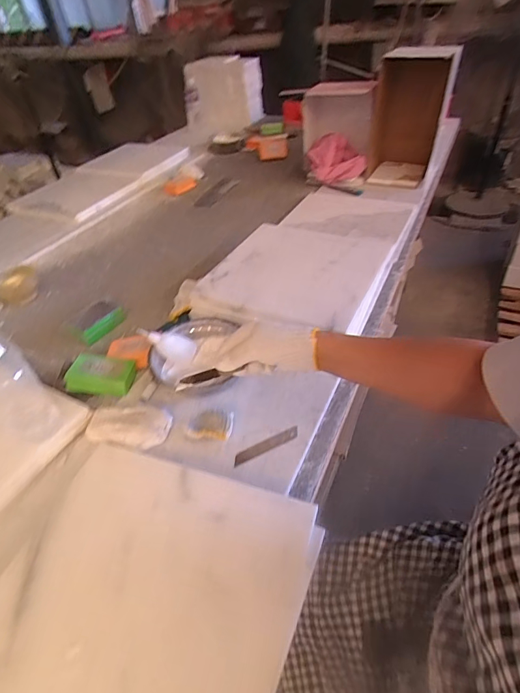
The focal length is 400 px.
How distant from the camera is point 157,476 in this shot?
0.497m

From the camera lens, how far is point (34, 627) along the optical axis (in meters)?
0.383

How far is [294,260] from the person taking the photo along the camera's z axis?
2.568ft

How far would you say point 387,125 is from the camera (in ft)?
3.931

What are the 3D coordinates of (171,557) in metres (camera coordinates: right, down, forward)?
(-0.096, 0.228, 0.431)

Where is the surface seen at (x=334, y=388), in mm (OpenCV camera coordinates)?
(115, 65, 615)

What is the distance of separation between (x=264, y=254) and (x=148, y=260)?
0.299 metres

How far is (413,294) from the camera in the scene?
2002mm

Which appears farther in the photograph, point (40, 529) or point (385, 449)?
point (385, 449)

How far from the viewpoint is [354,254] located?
828mm

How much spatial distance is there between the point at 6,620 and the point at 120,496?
0.492ft

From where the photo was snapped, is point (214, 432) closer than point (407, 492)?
Yes

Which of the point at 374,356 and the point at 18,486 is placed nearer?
the point at 374,356

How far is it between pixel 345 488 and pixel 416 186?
95.2 centimetres

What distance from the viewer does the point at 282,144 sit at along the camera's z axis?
1493 millimetres

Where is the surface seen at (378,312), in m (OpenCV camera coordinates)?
(0.226, -0.065, 0.758)

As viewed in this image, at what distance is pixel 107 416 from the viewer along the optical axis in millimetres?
578

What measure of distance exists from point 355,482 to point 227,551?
956 mm

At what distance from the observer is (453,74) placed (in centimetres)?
108.1

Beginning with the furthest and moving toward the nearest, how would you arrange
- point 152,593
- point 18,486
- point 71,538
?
point 18,486, point 71,538, point 152,593

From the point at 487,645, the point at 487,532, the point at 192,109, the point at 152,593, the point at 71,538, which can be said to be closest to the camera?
the point at 487,645

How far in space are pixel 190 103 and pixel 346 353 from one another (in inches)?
66.45

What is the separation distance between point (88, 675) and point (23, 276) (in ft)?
2.504
